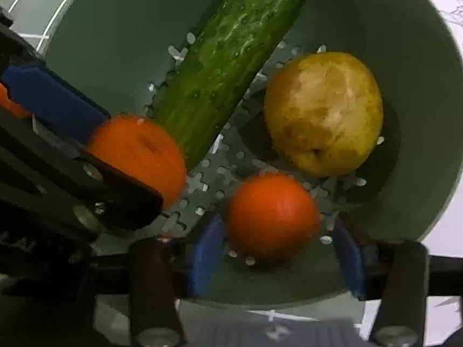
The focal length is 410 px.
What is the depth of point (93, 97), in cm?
19.6
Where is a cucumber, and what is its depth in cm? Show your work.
Pixel: (256, 14)
Edge pixels: (205, 24), (263, 63)
Size in the image = √((263 - 205)² + (63 - 24)²) = 70 px
Actual size ≈ 3.6 cm
Depth = focal length × actual size / size in the image = 410 × 3.6 / 70 = 21.1 cm
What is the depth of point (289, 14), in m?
0.205
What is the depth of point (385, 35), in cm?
21.3
